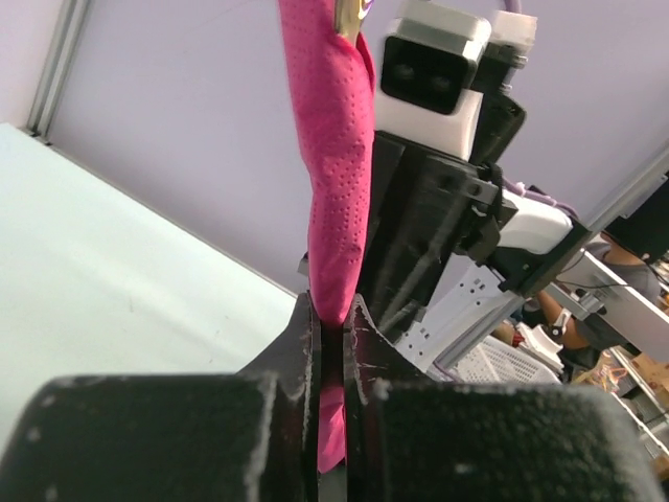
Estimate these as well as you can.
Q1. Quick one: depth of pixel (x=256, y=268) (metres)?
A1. In camera coordinates, pixel (x=256, y=268) has a depth of 0.932 m.

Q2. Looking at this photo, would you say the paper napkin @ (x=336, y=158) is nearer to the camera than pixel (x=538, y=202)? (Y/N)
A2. Y

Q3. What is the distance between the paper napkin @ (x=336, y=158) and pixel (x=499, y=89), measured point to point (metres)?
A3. The estimated distance from pixel (x=499, y=89) to the paper napkin @ (x=336, y=158) is 0.200 m.

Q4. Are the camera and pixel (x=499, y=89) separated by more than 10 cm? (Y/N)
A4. Y

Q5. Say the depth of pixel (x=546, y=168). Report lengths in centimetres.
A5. In camera coordinates, pixel (x=546, y=168) has a depth of 80.8 cm.

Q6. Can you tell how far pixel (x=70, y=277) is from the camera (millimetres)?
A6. Pixel (x=70, y=277) has a depth from the camera of 572 mm.

